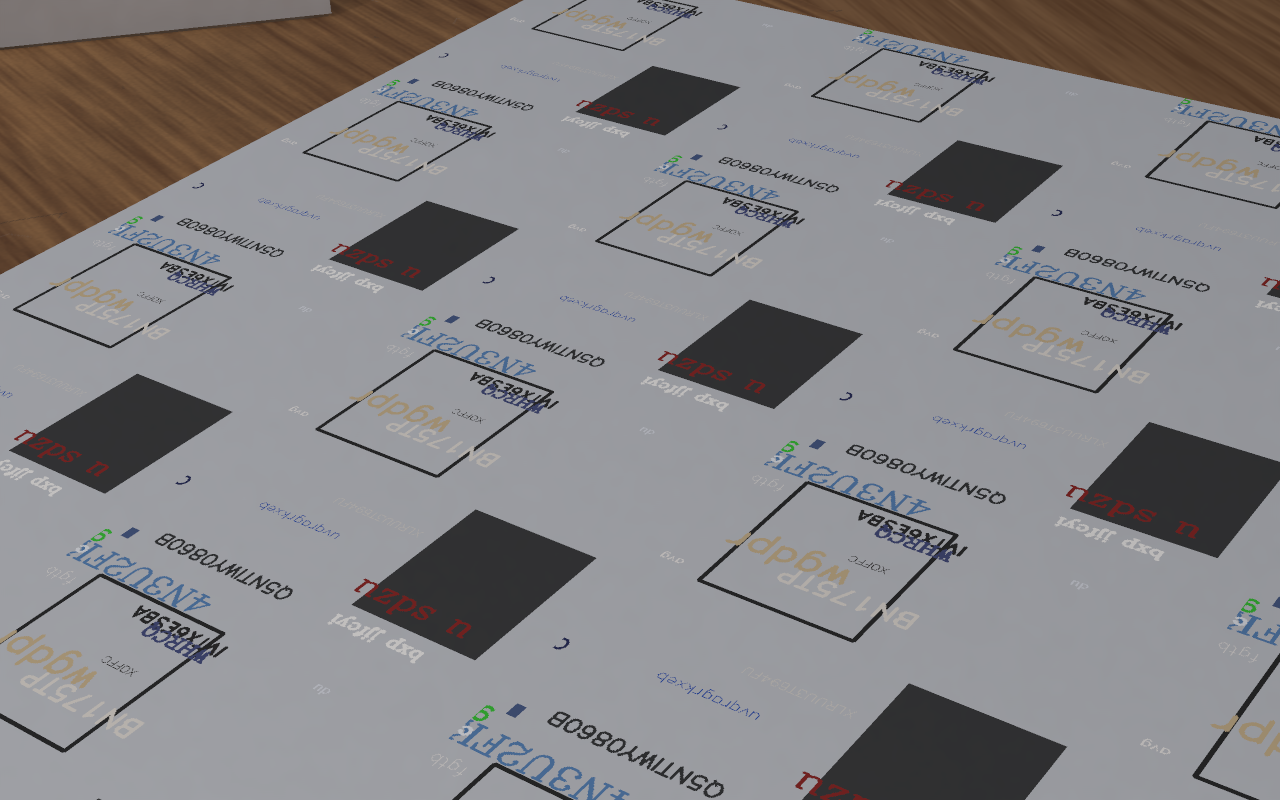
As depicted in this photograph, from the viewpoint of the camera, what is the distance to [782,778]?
8.64 inches

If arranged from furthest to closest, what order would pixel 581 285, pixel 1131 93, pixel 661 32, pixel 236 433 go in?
1. pixel 661 32
2. pixel 1131 93
3. pixel 581 285
4. pixel 236 433

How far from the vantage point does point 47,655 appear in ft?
0.797

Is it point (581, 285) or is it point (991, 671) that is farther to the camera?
point (581, 285)

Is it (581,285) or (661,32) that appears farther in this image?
(661,32)

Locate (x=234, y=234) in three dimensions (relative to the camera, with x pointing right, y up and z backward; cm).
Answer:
(-6.4, 2.6, -33.1)

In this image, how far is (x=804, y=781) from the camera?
21.9 centimetres

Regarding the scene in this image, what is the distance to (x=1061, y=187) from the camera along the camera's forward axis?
33.1 cm

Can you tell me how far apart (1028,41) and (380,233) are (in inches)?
5.16

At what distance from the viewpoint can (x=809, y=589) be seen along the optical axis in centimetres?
24.6

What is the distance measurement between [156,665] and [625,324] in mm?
91

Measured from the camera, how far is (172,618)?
0.248m

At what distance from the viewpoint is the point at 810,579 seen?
24.8cm

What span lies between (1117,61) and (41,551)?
0.695 ft

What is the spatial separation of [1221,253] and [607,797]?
0.143 m

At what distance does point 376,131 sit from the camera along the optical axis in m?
0.361

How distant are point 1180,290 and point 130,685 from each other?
6.21 inches

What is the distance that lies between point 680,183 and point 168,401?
94 millimetres

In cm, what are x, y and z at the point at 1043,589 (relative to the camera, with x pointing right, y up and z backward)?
(4.7, -2.2, -24.4)

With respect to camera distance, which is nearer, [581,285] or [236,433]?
[236,433]

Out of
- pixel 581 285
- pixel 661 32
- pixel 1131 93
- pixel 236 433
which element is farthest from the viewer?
pixel 661 32

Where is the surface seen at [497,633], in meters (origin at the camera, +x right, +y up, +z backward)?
(-0.016, -0.027, -0.242)

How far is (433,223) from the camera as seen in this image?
1.086 feet
